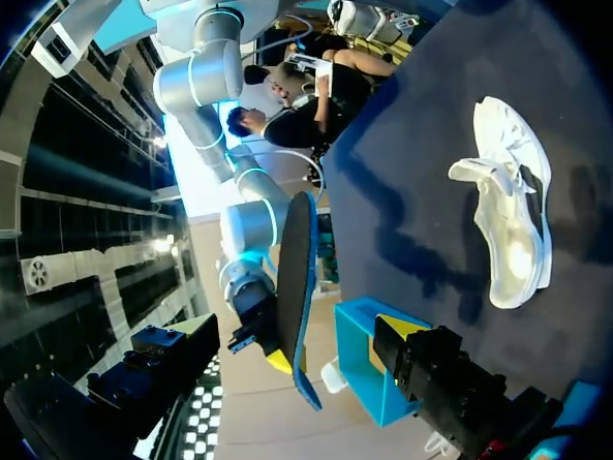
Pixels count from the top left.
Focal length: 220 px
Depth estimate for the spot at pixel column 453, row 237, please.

roughly 0.369 metres

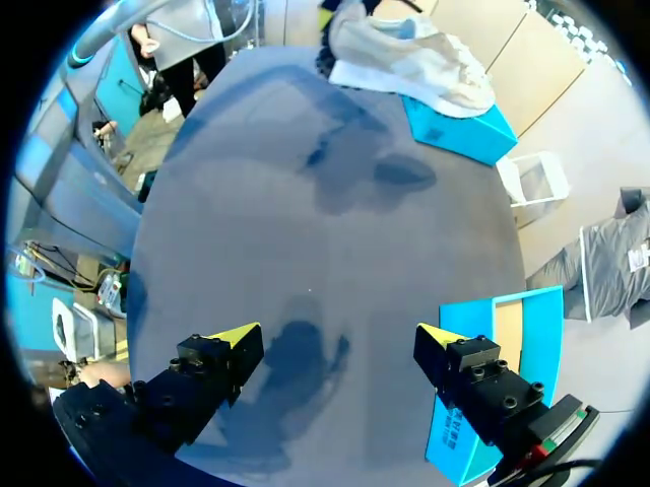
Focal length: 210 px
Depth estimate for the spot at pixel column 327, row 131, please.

roughly 0.444 metres

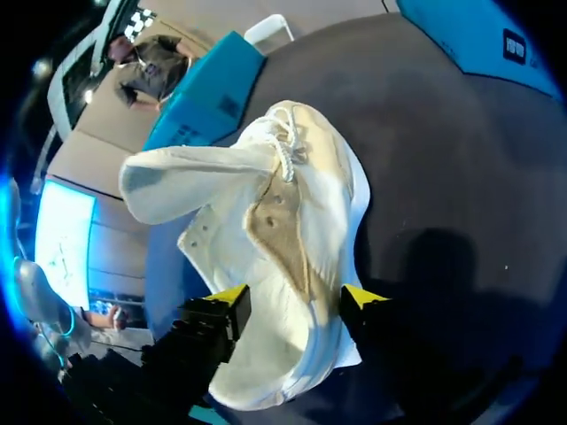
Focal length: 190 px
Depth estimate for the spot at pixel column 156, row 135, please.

roughly 0.327 metres

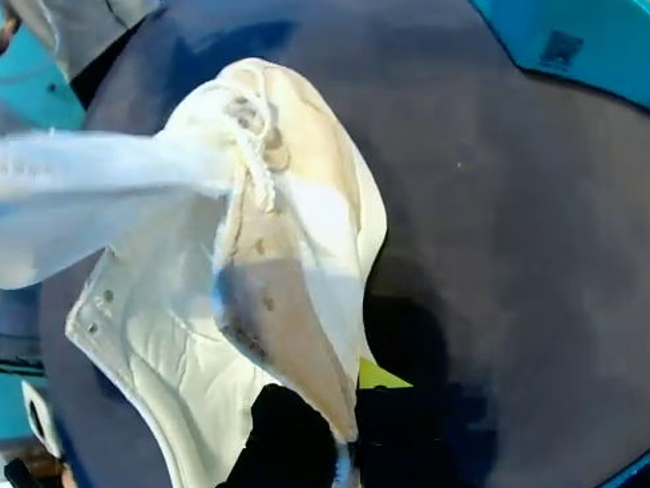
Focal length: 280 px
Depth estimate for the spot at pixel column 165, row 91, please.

roughly 0.268 metres

